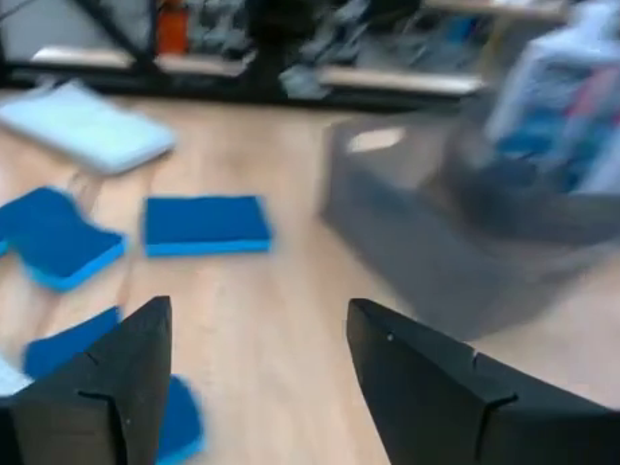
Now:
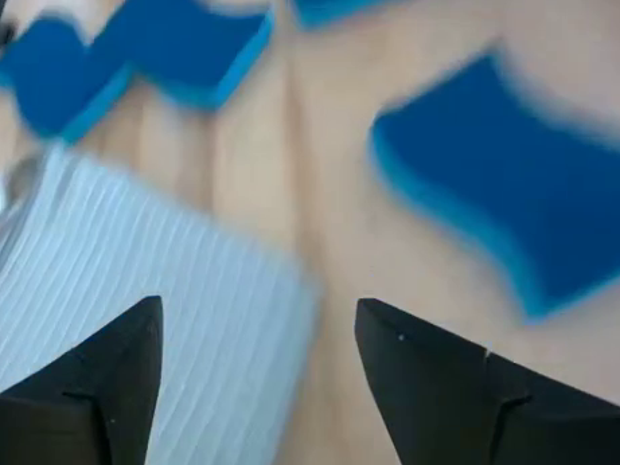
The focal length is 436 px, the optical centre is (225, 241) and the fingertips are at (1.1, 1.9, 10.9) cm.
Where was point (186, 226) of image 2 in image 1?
[1, 372]
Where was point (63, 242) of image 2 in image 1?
out of view
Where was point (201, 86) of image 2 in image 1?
[57, 273]
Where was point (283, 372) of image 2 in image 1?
out of view
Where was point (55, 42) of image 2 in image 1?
out of view
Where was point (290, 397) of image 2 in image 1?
out of view
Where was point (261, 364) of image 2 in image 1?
out of view
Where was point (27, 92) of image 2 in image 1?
out of view
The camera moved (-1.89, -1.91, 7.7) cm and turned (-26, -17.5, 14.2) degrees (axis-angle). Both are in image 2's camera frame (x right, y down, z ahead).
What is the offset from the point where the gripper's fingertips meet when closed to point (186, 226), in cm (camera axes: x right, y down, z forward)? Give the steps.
In image 1: (1, 372)
Lens distortion: small, but the shift is too small to rely on once the turn is undone
Estimated depth ≈ 18.6 cm
Right of the camera = (x − centre x) × depth ÷ focal length = (186 − 225) × 18.6 ÷ 436 = -1.7 cm
Down from the camera = (y − centre y) × depth ÷ focal length = (226 − 241) × 18.6 ÷ 436 = -0.6 cm
From the fingertips = (right, down, depth) − fingertips = (-1.7, -0.6, 18.6) − (1.1, 1.9, 10.9) = (-2.8, -2.5, 7.7) cm
Between the fingers? no
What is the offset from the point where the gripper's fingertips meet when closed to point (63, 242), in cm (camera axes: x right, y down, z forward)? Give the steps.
In image 1: out of view, so can't triangulate
Estimated depth ≈ 20.4 cm
Right of the camera = (x − centre x) × depth ÷ focal length = (63 − 225) × 20.4 ÷ 436 = -7.6 cm
Down from the camera = (y − centre y) × depth ÷ focal length = (242 − 241) × 20.4 ÷ 436 = 0.0 cm
From the fingertips = (right, down, depth) − fingertips = (-7.6, 0.0, 20.4) − (1.1, 1.9, 10.9) = (-8.7, -1.9, 9.5) cm
Between the fingers? no
